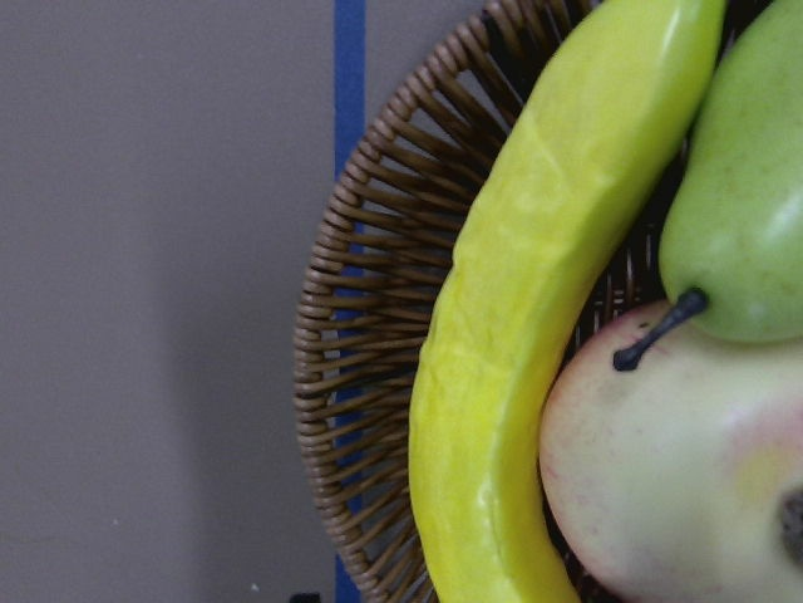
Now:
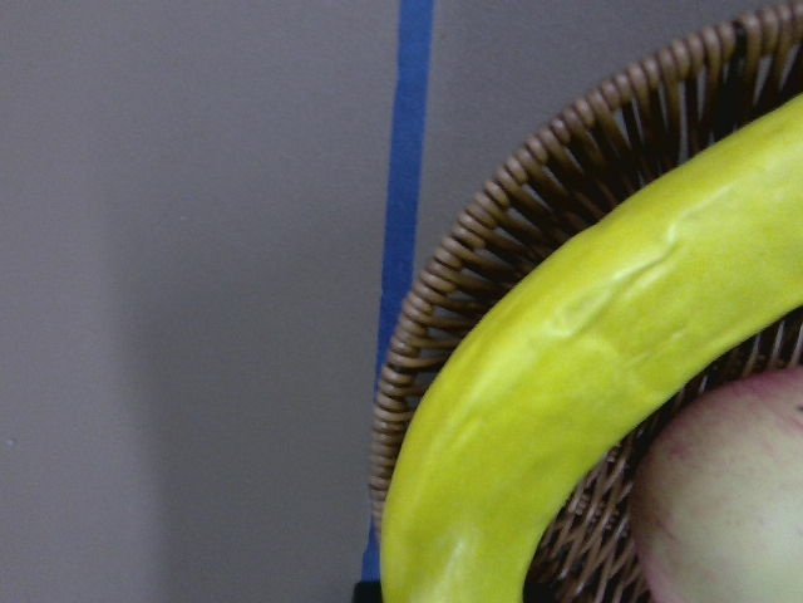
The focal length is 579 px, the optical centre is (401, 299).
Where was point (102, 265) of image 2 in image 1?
[65, 117]
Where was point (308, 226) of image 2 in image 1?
[258, 51]
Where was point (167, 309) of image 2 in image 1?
[130, 156]
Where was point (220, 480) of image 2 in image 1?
[194, 333]
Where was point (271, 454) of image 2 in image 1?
[241, 300]
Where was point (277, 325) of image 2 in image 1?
[237, 161]
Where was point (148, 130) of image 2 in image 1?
out of view
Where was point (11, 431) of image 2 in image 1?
out of view
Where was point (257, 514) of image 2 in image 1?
[233, 366]
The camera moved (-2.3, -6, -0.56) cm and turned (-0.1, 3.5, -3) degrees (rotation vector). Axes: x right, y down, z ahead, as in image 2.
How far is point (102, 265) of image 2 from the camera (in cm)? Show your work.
In image 1: (65, 117)
Lens distortion: small
Without the rotation = (65, 117) rotated by (0.1, -3.5, 3) degrees = (26, 90)
Shift in y = 90 − 265 = -175 px
Pixels from centre = 90 − 299 = -209 px
Depth = (focal length × move down − pixels from centre × move ahead) ÷ shift = (579 × (-6) − (-209) × (-0.56)) ÷ (-175) = (-3474 − 117.04) ÷ (-175) = -3591.04 ÷ (-175) = 20.5 cm
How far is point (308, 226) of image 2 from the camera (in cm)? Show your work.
In image 1: (258, 51)
Lens distortion: small
Without the rotation = (258, 51) rotated by (0.1, -3.5, 3) degrees = (233, 37)
Shift in y = 37 − 226 = -189 px
Pixels from centre = 37 − 299 = -262 px
Depth = (focal length × move down − pixels from centre × move ahead) ÷ shift = (579 × (-6) − (-262) × (-0.56)) ÷ (-189) = (-3474 − 146.72) ÷ (-189) = -3620.72 ÷ (-189) = 19.2 cm
